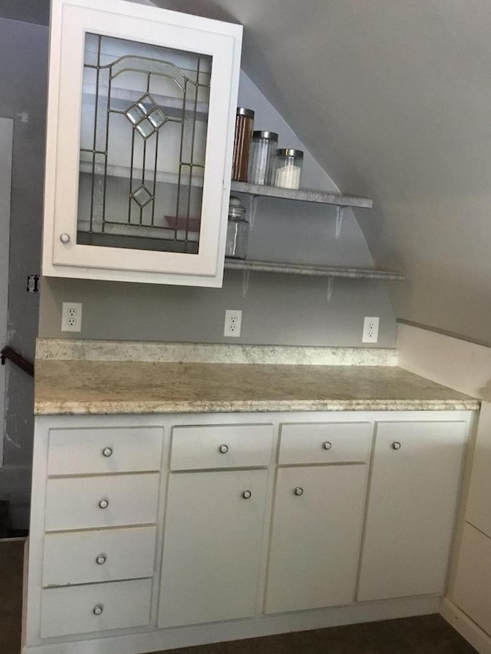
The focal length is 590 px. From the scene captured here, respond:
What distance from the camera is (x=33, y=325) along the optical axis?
280cm

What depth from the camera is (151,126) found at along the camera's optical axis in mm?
1886

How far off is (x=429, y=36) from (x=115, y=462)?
1436mm

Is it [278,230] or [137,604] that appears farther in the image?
[278,230]

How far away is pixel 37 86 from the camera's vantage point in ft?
8.60

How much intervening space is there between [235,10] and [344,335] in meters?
1.33

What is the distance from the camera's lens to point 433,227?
211 centimetres

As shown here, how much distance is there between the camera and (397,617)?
219 centimetres

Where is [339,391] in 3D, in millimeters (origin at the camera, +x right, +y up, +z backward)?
(328, -226, -2049)

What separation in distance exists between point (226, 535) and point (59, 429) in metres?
0.64

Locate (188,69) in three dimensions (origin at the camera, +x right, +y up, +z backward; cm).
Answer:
(-18, 82, -187)

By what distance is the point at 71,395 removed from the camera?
169 cm

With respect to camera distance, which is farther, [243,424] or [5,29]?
[5,29]

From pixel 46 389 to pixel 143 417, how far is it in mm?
296

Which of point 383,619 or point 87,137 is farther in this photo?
point 383,619

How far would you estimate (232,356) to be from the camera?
7.85 ft

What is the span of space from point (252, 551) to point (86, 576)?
0.52m

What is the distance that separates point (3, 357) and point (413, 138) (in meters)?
2.03

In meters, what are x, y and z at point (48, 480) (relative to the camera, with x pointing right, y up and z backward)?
(-0.56, -0.44, -1.68)

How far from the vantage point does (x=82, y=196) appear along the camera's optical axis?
1.85m

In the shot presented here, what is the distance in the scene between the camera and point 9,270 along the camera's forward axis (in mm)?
2731
